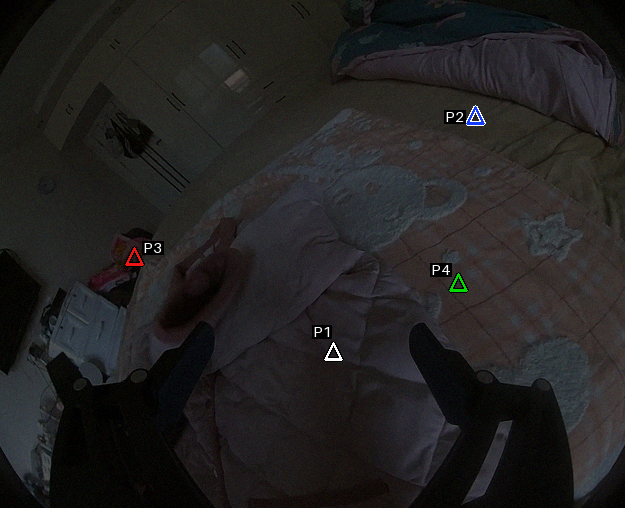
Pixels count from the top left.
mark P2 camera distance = 0.302 meters.
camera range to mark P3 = 1.801 meters.
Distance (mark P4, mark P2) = 0.330 meters.
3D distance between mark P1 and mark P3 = 2.303 meters.
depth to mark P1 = 0.198 meters.
